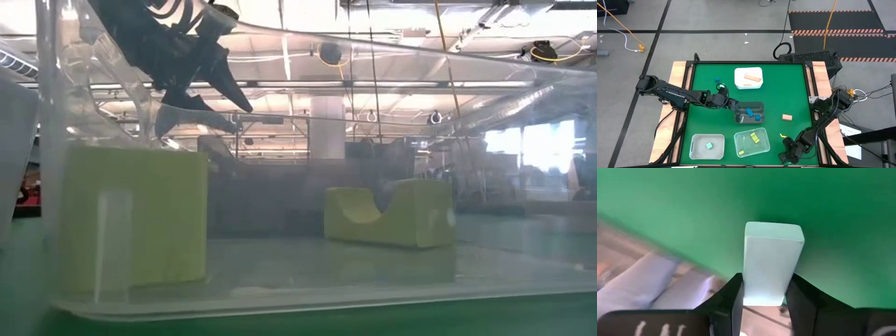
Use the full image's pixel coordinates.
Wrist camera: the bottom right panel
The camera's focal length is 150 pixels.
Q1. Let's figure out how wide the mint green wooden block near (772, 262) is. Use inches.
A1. 1.2 inches.

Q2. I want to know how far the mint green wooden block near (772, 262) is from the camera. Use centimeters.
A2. 8.6 centimeters.

